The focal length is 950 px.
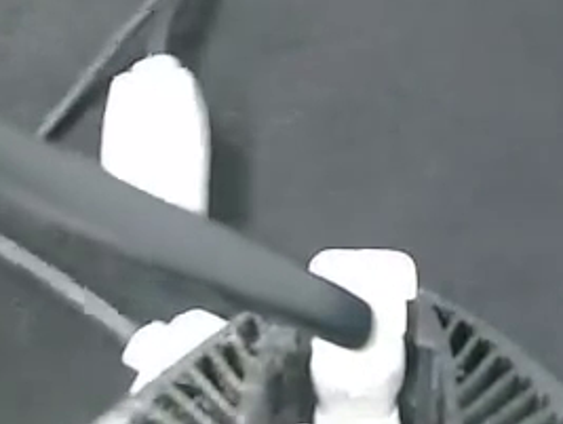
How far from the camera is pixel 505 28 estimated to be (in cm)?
28.2

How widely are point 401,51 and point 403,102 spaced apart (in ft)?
0.053

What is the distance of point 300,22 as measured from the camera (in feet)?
0.955

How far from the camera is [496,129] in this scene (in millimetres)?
275

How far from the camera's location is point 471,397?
10.8 centimetres

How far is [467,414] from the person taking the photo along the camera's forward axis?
4.05 inches

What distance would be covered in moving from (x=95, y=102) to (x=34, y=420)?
9.2 cm

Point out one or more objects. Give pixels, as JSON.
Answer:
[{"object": "thick black cable", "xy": [24, 182]}, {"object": "white connector", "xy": [363, 285]}]

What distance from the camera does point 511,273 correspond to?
0.868ft

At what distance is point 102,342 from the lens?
0.277 meters

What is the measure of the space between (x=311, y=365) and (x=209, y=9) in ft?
0.630

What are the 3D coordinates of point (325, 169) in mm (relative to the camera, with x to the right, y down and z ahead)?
(13, -12, 279)

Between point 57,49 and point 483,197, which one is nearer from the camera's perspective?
point 483,197

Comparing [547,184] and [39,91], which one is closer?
[547,184]

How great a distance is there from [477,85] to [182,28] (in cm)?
9.1

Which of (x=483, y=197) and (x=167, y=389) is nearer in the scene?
(x=167, y=389)

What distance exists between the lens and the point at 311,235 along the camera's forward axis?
27.5cm

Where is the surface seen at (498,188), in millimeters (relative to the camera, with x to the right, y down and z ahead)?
(62, -7, 271)
